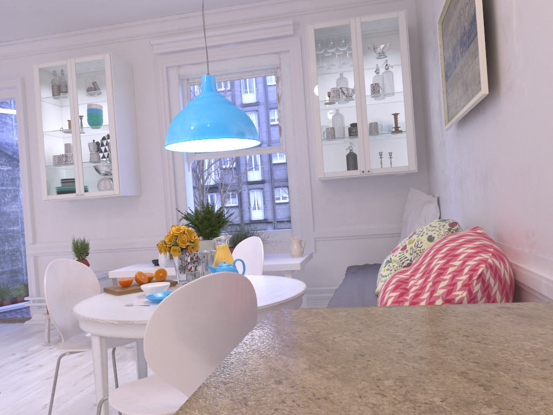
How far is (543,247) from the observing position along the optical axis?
4.75 ft

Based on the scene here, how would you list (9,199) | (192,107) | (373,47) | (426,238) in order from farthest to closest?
(9,199)
(373,47)
(192,107)
(426,238)

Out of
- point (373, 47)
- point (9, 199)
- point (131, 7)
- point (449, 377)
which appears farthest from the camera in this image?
point (9, 199)

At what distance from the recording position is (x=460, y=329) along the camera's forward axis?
68 cm

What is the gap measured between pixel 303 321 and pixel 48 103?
14.7 ft

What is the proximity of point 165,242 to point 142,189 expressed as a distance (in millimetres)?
2227

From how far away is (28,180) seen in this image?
4964 mm

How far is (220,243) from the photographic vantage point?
2571 millimetres

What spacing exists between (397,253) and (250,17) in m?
3.01

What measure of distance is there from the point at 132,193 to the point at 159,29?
1.63 metres

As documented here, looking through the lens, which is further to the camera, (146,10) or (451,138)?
(146,10)

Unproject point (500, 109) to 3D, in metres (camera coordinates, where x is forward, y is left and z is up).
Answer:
(1.80, -0.84, 0.37)

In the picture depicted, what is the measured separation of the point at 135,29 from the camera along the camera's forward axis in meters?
4.73

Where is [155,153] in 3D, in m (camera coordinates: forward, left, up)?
(4.73, 1.19, 0.53)

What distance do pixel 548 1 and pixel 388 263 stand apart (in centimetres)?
144

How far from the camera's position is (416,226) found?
3812mm

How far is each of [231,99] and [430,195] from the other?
2.11 meters

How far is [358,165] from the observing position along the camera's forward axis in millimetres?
3954

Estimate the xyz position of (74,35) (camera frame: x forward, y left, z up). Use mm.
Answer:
(4834, 2041, 1736)

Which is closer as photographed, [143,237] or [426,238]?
[426,238]

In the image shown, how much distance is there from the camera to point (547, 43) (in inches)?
51.3

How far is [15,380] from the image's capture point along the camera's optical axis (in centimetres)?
319

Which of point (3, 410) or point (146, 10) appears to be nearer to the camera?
point (3, 410)
